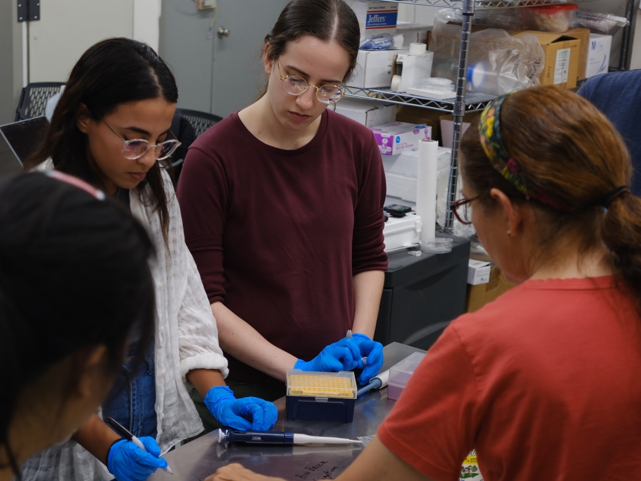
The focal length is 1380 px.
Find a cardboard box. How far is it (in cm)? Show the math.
Location: (559, 55)
Edges: (552, 32), (571, 88)
Apparent span = sqrt((571 - 552)^2 + (88 - 32)^2) = 59 px
Real span: about 16.4 cm
Distance = focal length * real span / apparent span = 1380 * 16.4 / 59 = 383.6 cm
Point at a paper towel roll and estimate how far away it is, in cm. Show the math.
Location: (427, 188)
Edges: (427, 241), (428, 141)
Apparent span = sqrt((428 - 427)^2 + (241 - 141)^2) = 100 px
Real span: about 25.3 cm
Distance = focal length * real span / apparent span = 1380 * 25.3 / 100 = 349.1 cm
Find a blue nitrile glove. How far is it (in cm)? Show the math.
Location: (240, 410)
Edges: (203, 399), (275, 421)
Apparent span = sqrt((275 - 203)^2 + (421 - 399)^2) = 75 px
Real span: about 13.2 cm
Distance = focal length * real span / apparent span = 1380 * 13.2 / 75 = 242.9 cm
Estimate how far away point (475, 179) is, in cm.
189.3
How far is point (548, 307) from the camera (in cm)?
181.1
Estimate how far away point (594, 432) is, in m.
1.793
